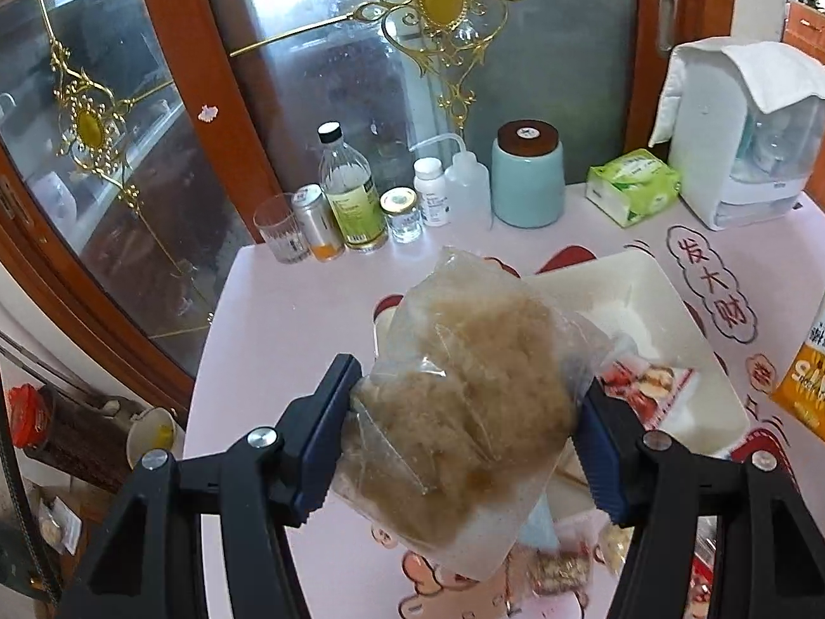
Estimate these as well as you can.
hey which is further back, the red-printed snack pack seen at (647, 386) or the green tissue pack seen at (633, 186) green tissue pack
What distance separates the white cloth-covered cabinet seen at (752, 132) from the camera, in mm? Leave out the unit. 409
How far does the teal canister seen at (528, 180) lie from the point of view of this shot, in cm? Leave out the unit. 51.5
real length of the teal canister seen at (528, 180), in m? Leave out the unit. 0.159
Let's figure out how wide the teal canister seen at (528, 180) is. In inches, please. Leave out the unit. 4.1
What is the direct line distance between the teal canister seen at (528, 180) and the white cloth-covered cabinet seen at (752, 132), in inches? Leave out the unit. 13.6
